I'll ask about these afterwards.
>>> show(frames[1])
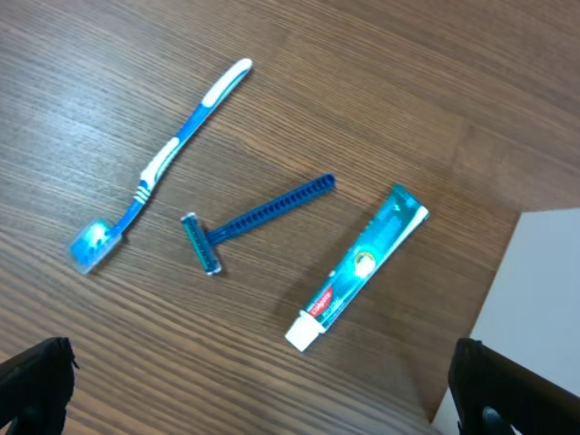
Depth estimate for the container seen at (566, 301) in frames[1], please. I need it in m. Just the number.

0.257

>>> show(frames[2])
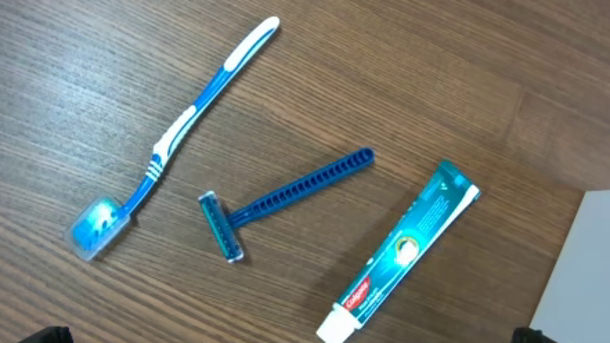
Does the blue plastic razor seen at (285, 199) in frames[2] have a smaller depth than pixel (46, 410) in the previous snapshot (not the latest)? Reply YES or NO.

NO

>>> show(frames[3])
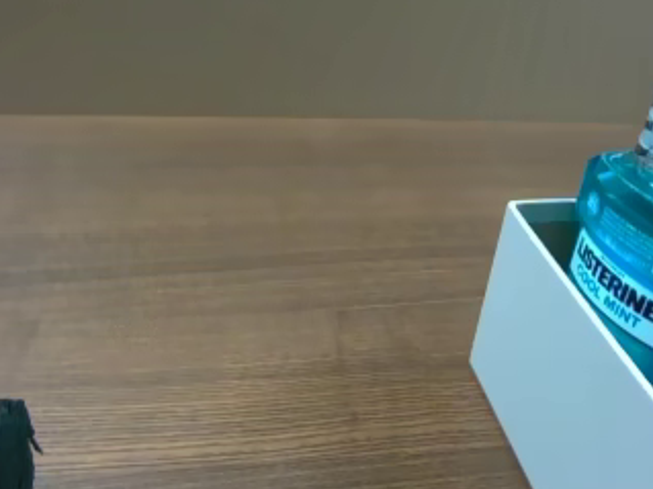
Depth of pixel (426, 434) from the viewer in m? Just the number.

0.319

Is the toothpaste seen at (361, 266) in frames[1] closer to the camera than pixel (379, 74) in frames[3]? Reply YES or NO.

YES

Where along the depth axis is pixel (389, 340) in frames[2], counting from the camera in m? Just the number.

0.289

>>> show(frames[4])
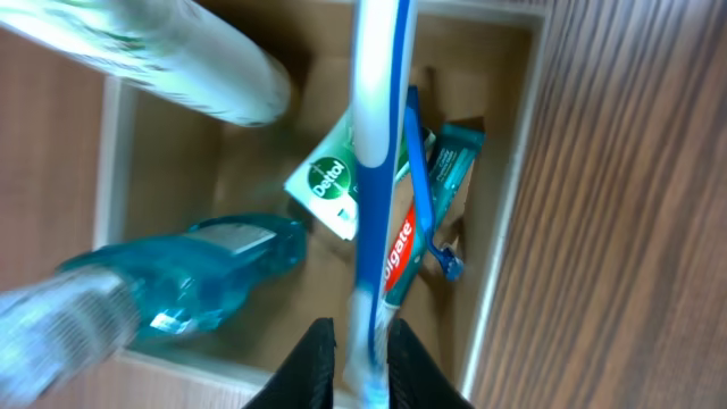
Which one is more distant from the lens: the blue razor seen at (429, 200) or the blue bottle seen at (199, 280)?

blue razor

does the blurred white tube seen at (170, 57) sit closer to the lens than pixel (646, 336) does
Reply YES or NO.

YES

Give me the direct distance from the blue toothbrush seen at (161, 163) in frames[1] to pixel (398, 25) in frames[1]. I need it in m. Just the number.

0.218

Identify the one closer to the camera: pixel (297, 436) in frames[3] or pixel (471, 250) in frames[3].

pixel (297, 436) in frames[3]

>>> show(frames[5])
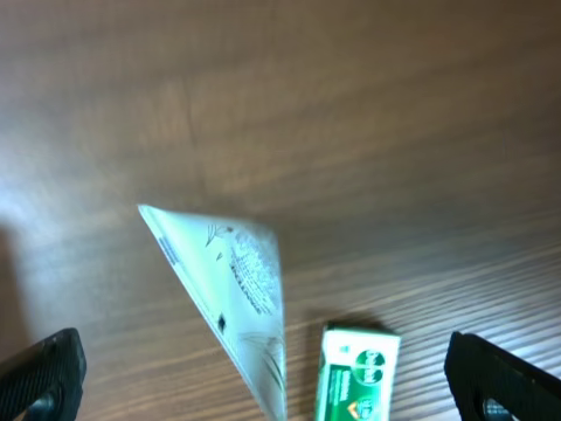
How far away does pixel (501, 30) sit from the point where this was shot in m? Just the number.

0.317

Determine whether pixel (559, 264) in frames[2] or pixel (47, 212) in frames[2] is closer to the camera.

pixel (47, 212) in frames[2]

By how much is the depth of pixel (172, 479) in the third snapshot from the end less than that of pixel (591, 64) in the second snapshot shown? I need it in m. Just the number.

0.048

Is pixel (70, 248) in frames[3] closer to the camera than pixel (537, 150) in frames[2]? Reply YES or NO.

NO

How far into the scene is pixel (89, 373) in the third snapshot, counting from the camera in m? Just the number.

0.338

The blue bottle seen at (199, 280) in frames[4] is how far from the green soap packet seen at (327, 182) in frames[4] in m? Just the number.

0.109

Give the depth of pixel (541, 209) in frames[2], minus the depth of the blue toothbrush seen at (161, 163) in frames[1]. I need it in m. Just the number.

0.055

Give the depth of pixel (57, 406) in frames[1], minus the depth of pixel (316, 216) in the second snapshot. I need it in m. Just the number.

-0.205

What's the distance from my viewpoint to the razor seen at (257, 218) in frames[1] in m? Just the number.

0.277

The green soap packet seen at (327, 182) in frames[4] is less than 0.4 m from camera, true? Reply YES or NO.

YES

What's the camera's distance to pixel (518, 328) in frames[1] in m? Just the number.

0.283

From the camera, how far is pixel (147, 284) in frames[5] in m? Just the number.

0.306

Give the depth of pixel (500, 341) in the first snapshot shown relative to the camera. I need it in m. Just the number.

0.292

